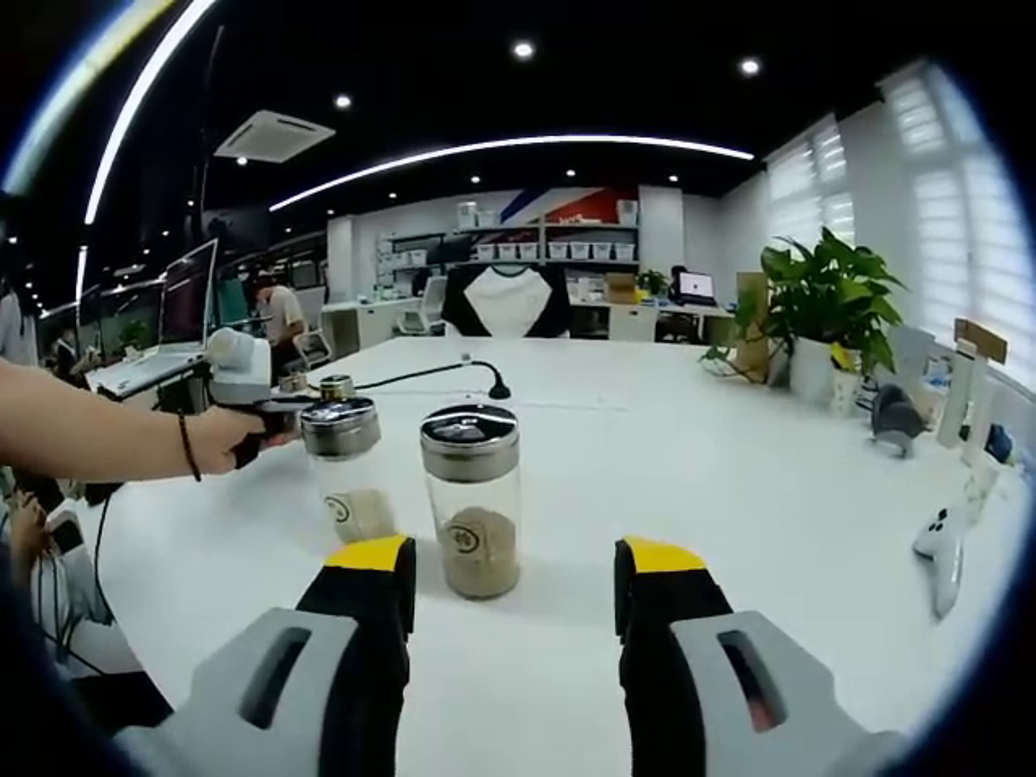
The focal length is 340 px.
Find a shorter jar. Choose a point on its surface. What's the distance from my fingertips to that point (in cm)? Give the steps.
Where the fingertips would meet: pixel (543, 527), depth ≈ 12.8 cm
Shorter jar: pixel (470, 441), depth ≈ 16.2 cm
Forward = object depth - fingertip depth = 16.2 - 12.8 = 3.4 cm
Right of the fingertips ≈ -3.3 cm
Down from the fingertips ≈ -3.0 cm
Total distance = √(forward² + right² + down²) = √(3.4² + (-3.3)² + (-3.0)²) = 5.6 cm
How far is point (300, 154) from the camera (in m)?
2.68
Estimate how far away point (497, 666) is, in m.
0.15
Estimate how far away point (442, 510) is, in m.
0.18
